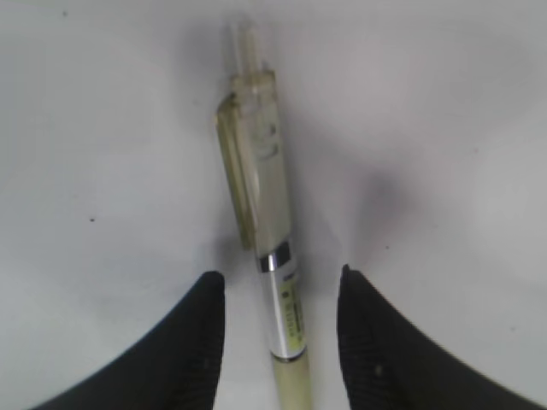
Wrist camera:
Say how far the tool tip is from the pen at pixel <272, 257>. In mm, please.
16 mm.

